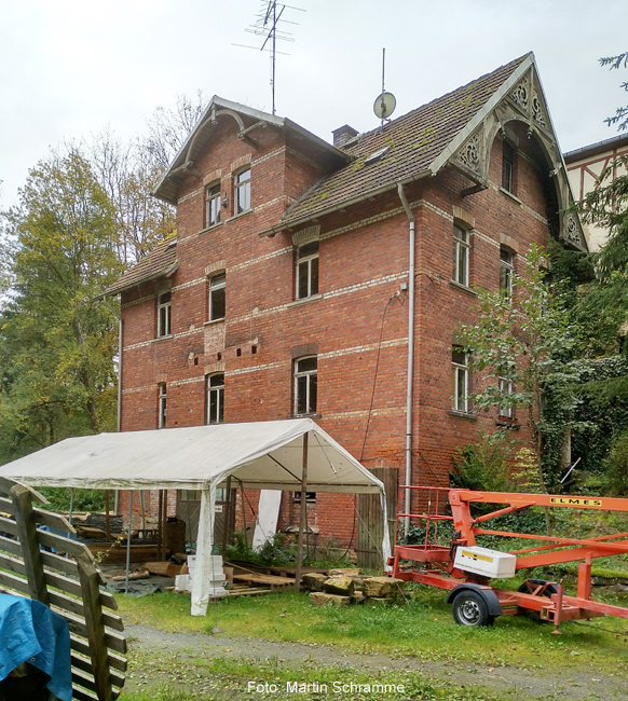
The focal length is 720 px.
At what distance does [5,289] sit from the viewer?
31031 mm

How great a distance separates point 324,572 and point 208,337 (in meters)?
9.46

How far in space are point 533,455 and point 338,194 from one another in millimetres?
8036

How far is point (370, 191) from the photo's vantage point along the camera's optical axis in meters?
16.2

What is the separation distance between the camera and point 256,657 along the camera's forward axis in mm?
7539

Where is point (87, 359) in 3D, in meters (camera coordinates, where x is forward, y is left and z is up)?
(29.03, 9.16, -0.37)

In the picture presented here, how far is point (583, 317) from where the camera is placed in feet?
54.4

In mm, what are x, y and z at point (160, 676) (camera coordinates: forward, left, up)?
(6703, 1439, -3054)

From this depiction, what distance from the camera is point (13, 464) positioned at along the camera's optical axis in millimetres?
16438

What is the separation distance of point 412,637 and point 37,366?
25.5 m

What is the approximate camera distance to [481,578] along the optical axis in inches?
392

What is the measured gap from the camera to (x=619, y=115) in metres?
13.7

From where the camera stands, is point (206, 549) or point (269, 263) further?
point (269, 263)

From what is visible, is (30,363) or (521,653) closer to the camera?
(521,653)

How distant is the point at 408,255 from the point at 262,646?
995 cm

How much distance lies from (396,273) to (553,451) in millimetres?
6735

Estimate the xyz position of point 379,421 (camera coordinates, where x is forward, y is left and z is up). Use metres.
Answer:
(16.00, -1.46, -1.58)

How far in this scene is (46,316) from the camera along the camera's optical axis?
101 feet

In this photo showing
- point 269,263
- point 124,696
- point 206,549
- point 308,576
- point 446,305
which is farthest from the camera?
point 269,263

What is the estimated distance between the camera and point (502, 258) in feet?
63.1

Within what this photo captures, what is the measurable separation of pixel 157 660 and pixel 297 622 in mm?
2678

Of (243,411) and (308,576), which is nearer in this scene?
(308,576)

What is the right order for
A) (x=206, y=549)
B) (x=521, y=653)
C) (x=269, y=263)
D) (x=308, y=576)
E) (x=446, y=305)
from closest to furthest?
(x=521, y=653)
(x=206, y=549)
(x=308, y=576)
(x=446, y=305)
(x=269, y=263)
